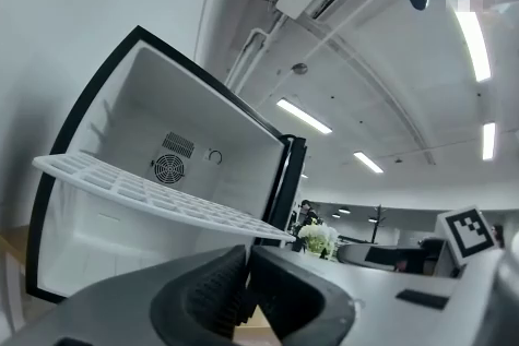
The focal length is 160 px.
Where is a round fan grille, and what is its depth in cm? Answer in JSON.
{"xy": [168, 170], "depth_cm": 35.6}
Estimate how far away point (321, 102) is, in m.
2.941
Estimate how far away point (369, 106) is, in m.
2.496
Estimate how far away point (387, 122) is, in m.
2.603
